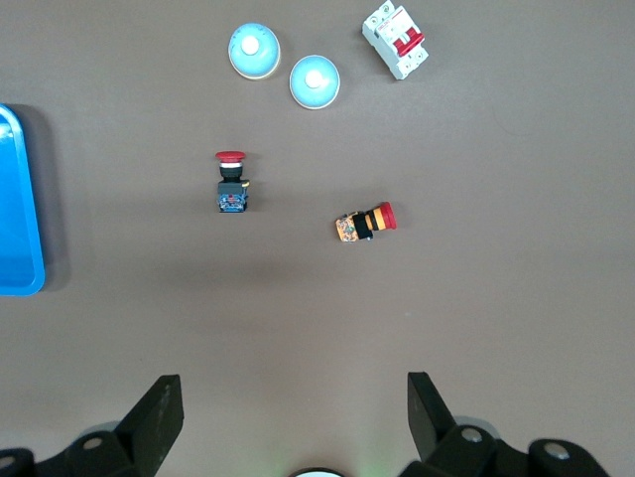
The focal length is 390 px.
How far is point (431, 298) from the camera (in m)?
0.560
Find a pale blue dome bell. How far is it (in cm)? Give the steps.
Location: (254, 47)
Endpoints: (228, 51), (279, 51)
Size in the image = 279 - 228 = 51 px
Real size: about 6.0 cm
Distance from the camera = focal length * real size / size in the image = 390 * 6.0 / 51 = 45.9 cm
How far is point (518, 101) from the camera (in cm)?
48.9
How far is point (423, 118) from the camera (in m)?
0.497
